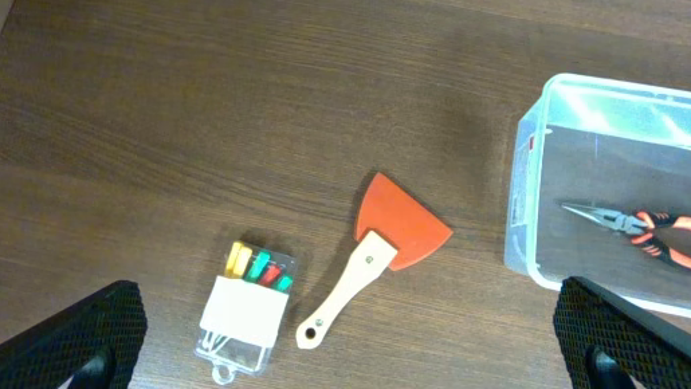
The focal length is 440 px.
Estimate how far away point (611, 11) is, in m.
0.51
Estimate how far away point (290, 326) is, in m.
0.43
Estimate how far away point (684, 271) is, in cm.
43.4
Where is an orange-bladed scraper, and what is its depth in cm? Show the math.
Pixel: (400, 232)
Edge pixels: (297, 346), (416, 201)
Size in pixels = √((416 − 297)² + (346 − 201)²) = 188 px
Actual size ≈ 18.0 cm
Depth = focal length × actual size ÷ size in pixels = 440 × 18.0 ÷ 188 = 42.1 cm
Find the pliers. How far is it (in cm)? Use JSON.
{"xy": [639, 223], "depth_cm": 44.0}
